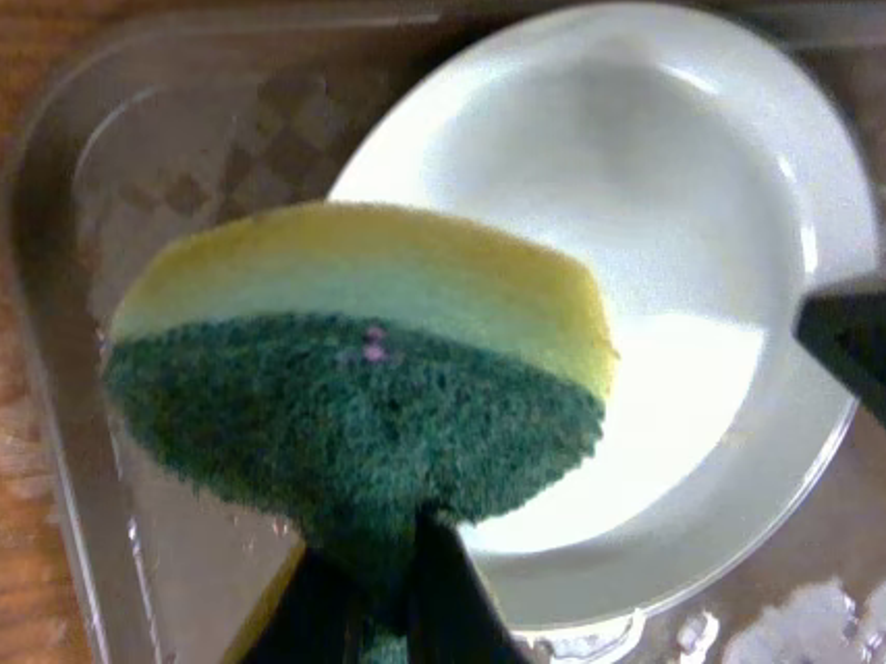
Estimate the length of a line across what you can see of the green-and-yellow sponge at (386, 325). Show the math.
Real size ~ 4.0 cm
Edge pixels: (275, 510), (452, 218)
Size in pixels = sqrt((452 - 275)**2 + (510 - 218)**2) = 341 px
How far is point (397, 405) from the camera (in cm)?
6.9
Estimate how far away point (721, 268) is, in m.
0.223
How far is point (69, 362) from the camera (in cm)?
17.9
